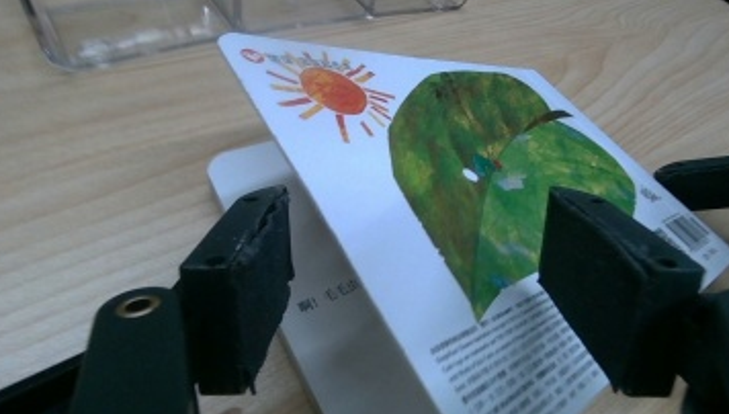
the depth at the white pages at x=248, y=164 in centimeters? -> 17.9 cm
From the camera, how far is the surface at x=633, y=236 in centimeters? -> 7.4 cm
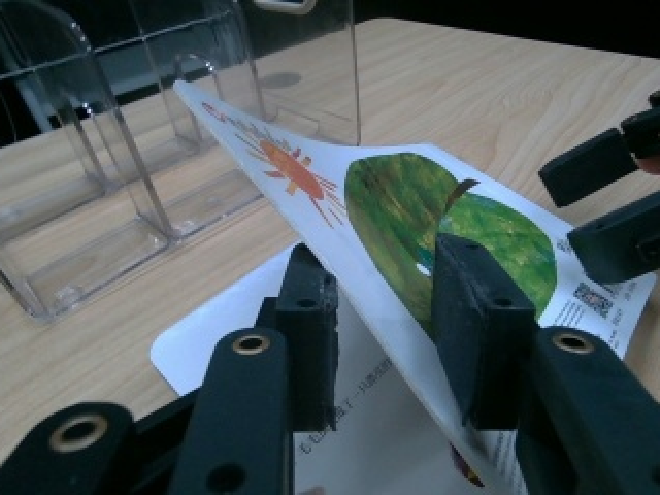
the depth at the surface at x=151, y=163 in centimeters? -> 35.5 cm
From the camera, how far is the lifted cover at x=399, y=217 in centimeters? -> 16.1 cm
